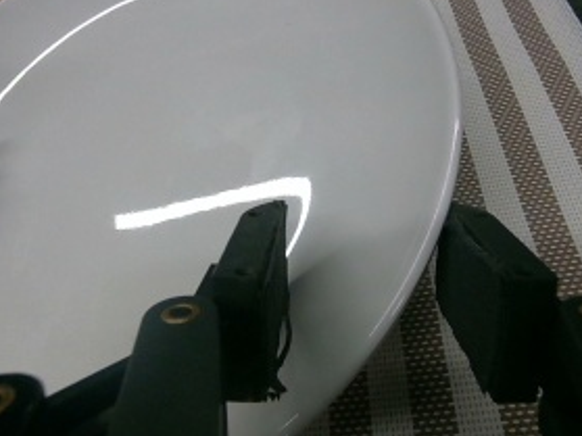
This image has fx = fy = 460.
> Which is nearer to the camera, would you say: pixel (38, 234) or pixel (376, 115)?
Pixel (376, 115)
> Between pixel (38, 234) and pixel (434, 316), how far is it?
Roughly 12.1 centimetres
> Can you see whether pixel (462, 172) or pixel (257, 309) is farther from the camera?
Pixel (462, 172)
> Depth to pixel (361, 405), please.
Roughly 12.5 centimetres
